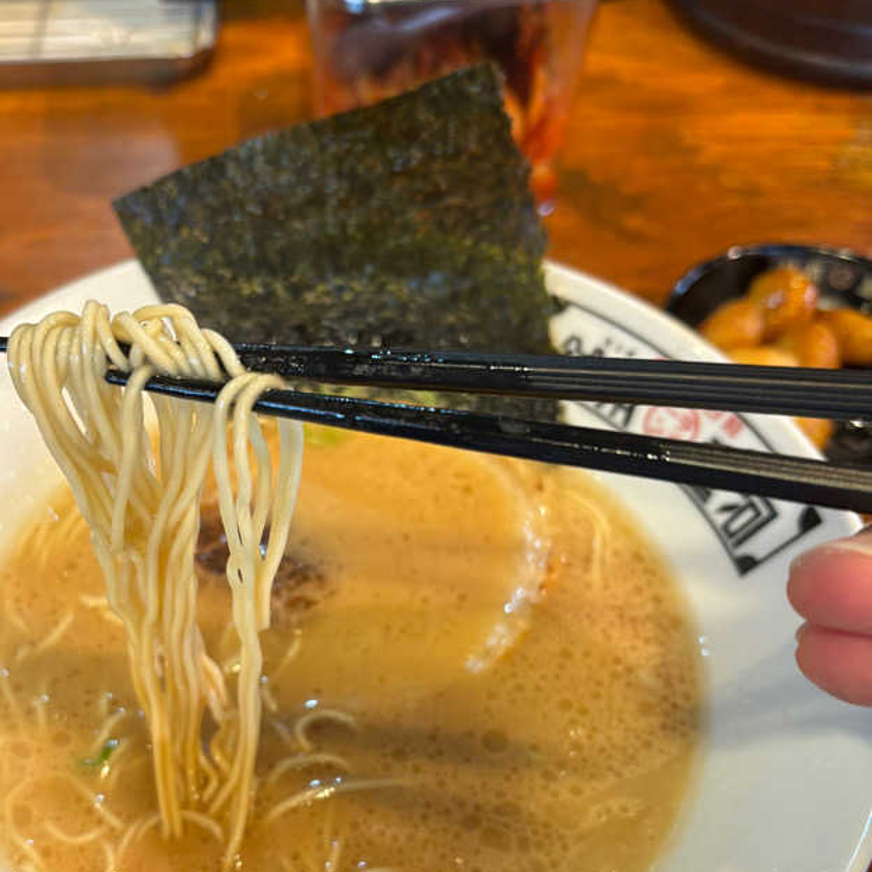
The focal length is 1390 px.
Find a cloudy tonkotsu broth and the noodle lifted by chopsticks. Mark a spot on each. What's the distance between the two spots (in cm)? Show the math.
Cloudy tonkotsu broth: pixel (372, 746), depth ≈ 30.4 cm
Noodle lifted by chopsticks: pixel (165, 526), depth ≈ 25.8 cm
Difference across the image ≈ 6.2 cm
Depth difference = 30.4 - 25.8 = 4.6 cm
Total distance = √(difference across the image² + depth difference²) = √(6.2² + 4.6²) = 7.7 cm
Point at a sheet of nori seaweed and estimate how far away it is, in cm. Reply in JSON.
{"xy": [359, 229], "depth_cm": 33.6}
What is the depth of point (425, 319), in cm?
33.7
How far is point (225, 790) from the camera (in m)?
0.29
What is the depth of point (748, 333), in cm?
35.4
